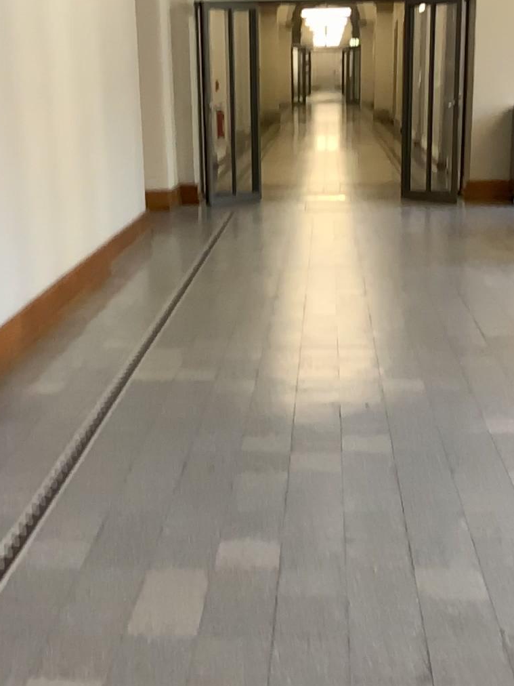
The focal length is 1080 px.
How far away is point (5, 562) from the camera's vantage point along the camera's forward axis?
3328 mm

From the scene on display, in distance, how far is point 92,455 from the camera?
4231 mm

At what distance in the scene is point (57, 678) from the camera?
8.81ft

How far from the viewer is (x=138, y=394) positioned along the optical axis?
4.93 metres

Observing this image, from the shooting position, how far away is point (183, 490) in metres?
3.87

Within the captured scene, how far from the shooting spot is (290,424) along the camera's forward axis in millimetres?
4527

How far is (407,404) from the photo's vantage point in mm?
4711

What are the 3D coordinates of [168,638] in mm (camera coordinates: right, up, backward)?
(-233, -780, -2868)

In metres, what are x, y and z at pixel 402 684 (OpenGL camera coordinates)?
(0.35, -0.83, -2.63)

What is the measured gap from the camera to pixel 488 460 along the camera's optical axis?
4075 millimetres

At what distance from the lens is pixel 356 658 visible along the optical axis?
275cm
